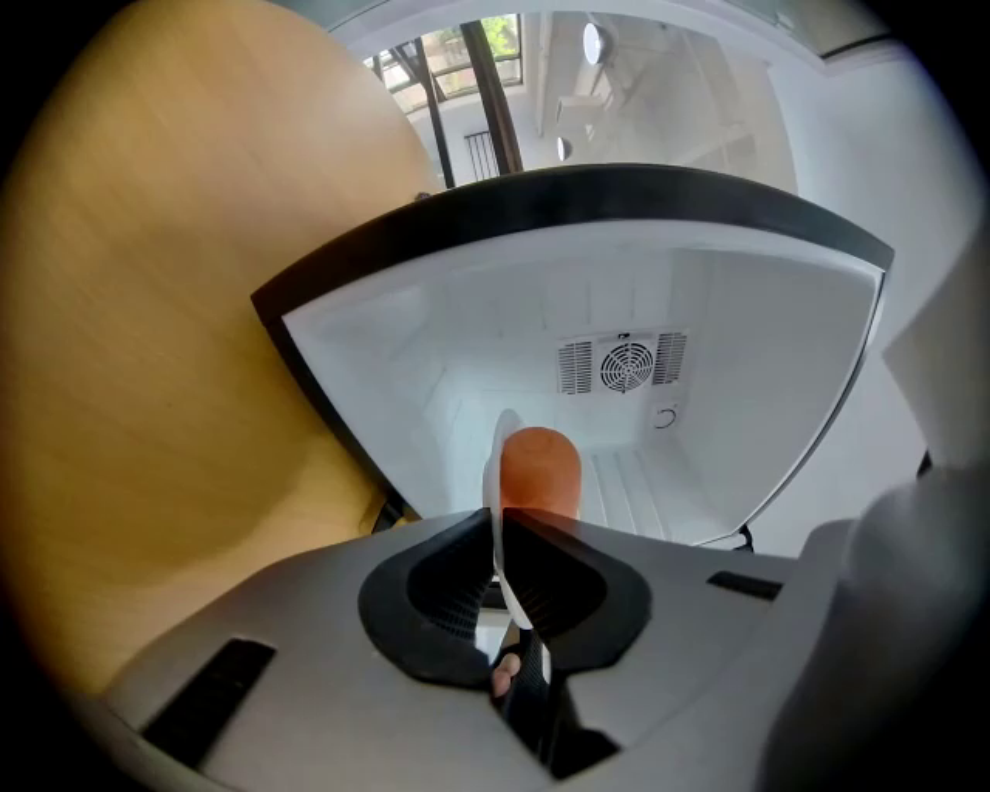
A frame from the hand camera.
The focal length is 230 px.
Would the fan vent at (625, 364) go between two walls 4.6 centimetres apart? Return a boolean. false
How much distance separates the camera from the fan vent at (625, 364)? 31.7 centimetres
